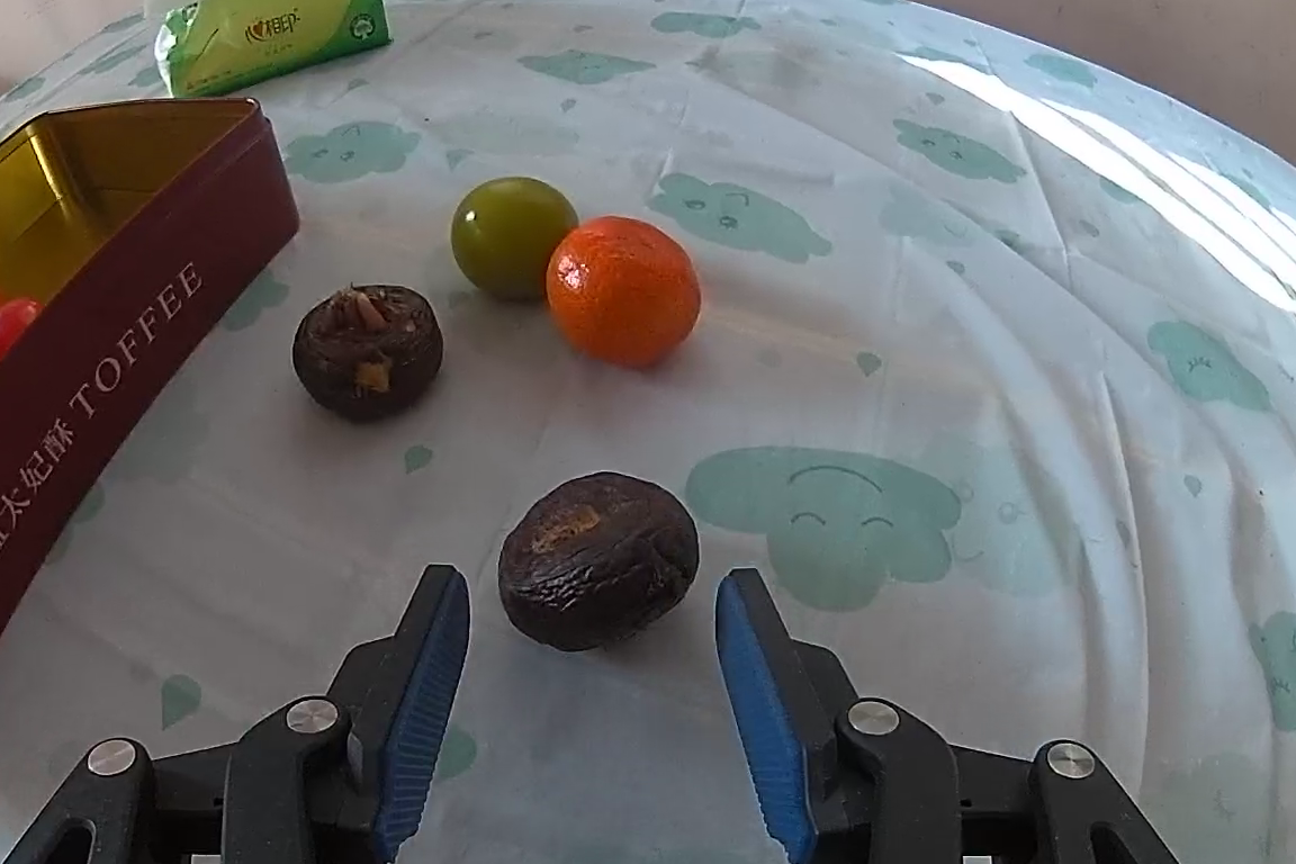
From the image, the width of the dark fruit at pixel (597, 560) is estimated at 1.5 inches.
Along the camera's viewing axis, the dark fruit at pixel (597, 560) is 4.7 inches out.
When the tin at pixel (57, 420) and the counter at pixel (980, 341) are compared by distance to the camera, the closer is the tin.
